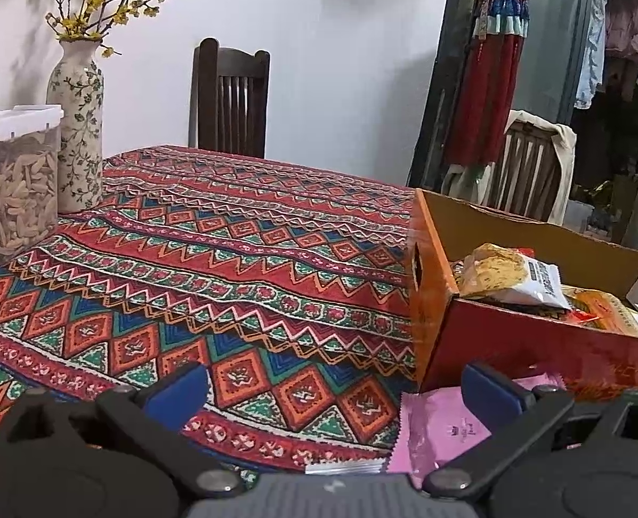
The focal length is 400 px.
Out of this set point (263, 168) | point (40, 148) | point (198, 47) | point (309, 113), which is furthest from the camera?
point (309, 113)

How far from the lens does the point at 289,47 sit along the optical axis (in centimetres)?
137.9

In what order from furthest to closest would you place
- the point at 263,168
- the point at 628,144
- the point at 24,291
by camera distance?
the point at 628,144 > the point at 263,168 > the point at 24,291

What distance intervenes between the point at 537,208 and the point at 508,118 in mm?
429

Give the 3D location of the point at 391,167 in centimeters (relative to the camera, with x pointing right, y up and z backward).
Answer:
(36.0, 45.9, -194.2)

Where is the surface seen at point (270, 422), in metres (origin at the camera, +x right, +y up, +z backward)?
(-0.025, -0.083, -0.191)

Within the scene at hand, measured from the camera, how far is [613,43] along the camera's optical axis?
2044mm

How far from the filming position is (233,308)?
27.7cm

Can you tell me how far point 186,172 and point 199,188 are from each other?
86 millimetres

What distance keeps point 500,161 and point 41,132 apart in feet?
5.31

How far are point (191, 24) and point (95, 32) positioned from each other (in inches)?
17.22

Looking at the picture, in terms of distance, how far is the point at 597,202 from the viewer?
3250 millimetres

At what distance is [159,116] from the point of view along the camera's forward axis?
0.70m

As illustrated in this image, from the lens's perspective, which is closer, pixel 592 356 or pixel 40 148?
pixel 592 356

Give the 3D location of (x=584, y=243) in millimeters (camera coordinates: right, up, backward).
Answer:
(299, 19, -378)

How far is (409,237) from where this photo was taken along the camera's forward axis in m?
0.39

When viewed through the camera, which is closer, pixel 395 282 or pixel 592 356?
pixel 592 356

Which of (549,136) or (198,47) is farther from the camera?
(549,136)

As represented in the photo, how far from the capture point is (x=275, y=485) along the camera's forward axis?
5.8 cm

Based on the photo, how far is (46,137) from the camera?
28.4 centimetres

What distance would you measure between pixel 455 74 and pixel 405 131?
0.42m

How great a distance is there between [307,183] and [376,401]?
1.449ft

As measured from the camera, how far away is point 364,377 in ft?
0.77
